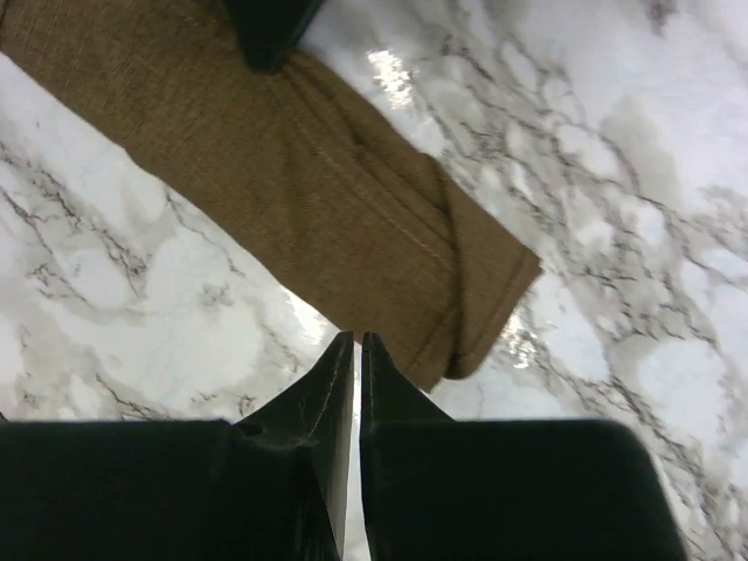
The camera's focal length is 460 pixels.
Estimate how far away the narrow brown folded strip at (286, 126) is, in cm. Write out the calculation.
Real size ≈ 8.6 cm
Endpoints: (212, 217), (331, 72)
Size in the image = √((331 - 212)² + (217 - 72)²) = 188 px
Depth = focal length · real size / size in the image = 460 · 8.6 / 188 = 21.0 cm
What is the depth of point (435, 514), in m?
0.030
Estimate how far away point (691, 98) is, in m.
0.202
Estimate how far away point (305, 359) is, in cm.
23.7
